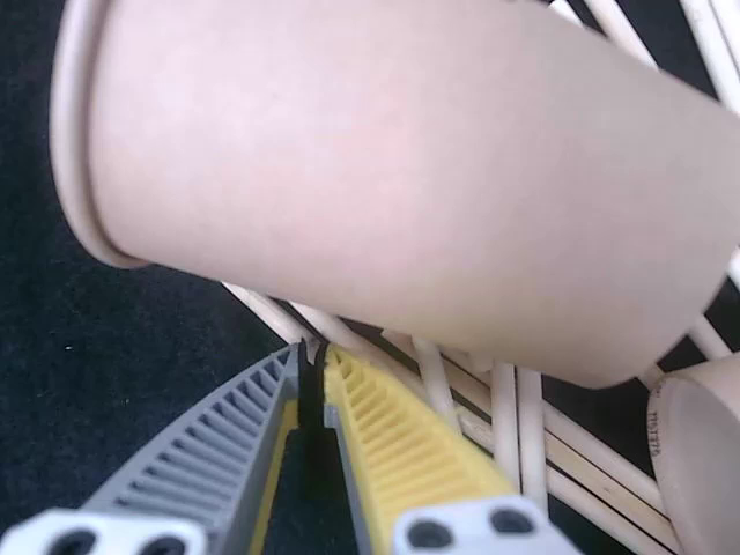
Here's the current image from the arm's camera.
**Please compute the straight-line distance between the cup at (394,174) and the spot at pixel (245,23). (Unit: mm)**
approximately 32 mm

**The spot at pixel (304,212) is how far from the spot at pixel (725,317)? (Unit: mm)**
approximately 126 mm

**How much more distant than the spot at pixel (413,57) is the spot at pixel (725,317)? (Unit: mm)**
approximately 64 mm

